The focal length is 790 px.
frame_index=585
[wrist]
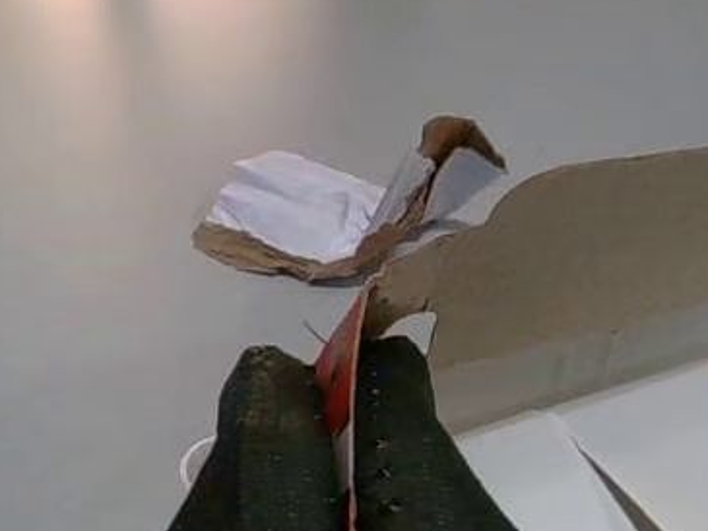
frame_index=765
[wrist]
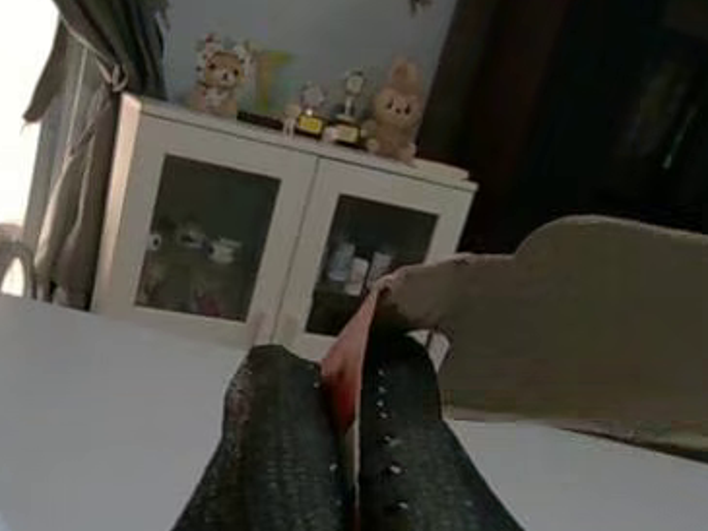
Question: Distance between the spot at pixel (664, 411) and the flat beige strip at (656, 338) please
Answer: approx 1.9 centimeters

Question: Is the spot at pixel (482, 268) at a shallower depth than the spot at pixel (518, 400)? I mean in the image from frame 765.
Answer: yes

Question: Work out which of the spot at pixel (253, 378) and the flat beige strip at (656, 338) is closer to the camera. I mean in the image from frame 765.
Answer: The spot at pixel (253, 378) is the nearer one.

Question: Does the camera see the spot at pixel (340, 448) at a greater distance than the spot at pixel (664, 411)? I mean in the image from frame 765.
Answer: no

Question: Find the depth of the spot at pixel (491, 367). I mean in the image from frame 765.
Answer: Estimated at 11.1 centimeters.

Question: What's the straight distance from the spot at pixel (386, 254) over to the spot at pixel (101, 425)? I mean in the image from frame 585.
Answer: roughly 9.6 centimeters

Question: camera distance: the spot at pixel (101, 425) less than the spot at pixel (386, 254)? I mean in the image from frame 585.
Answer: yes

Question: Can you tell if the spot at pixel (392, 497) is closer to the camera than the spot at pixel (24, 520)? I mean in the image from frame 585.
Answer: yes

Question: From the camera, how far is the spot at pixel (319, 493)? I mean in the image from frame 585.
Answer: The camera is 6.6 centimeters from the spot at pixel (319, 493).

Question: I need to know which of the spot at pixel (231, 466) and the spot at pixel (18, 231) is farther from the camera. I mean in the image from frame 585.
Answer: The spot at pixel (18, 231) is the farther one.

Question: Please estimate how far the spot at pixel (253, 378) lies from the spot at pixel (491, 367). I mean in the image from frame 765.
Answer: Looks like 3.8 centimeters.

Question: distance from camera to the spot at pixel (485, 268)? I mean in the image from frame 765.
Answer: Somewhere near 9.6 centimeters.

